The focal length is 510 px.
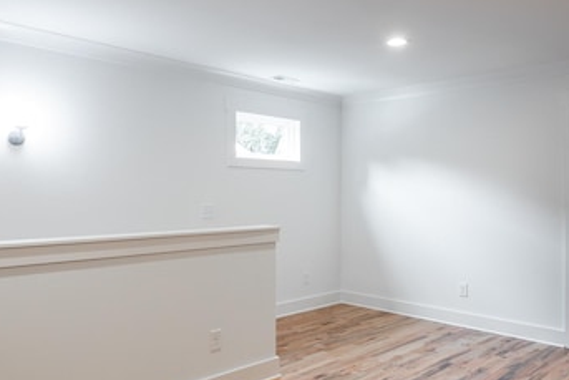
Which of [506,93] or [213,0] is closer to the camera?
[213,0]

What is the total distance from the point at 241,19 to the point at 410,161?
108 inches

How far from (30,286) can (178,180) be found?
2.19m

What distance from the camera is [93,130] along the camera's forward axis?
406cm

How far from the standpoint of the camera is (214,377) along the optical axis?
327cm

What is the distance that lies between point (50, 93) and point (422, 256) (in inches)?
148

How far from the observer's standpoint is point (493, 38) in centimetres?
372

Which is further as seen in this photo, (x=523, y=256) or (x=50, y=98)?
(x=523, y=256)

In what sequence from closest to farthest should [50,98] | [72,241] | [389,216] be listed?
[72,241] → [50,98] → [389,216]

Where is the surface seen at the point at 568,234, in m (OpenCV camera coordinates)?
(2.38, 0.38, 4.29)

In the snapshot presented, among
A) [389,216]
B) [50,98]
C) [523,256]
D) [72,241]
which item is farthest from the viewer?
[389,216]

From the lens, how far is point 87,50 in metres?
3.97

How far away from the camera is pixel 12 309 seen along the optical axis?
8.00 ft

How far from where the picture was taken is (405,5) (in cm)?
307

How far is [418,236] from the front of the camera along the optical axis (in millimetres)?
5337

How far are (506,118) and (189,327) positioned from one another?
11.1 ft

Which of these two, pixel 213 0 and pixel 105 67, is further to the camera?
pixel 105 67

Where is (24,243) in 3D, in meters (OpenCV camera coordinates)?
(-1.24, 0.25, 2.46)

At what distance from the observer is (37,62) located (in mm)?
3767

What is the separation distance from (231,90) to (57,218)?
2043 millimetres

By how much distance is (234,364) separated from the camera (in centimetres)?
341

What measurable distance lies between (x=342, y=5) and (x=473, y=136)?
2410 millimetres

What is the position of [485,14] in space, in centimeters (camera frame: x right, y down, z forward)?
(125, -109, 319)
